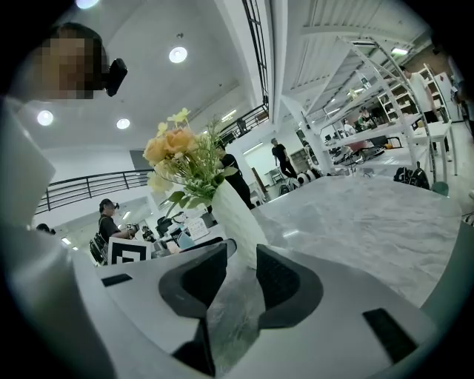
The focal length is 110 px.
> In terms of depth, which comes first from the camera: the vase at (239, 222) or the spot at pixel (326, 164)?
The vase at (239, 222)
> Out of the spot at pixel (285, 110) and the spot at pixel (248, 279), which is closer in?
The spot at pixel (248, 279)
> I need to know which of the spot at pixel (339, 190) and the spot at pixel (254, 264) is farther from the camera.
The spot at pixel (339, 190)
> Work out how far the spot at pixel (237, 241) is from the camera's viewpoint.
208 mm
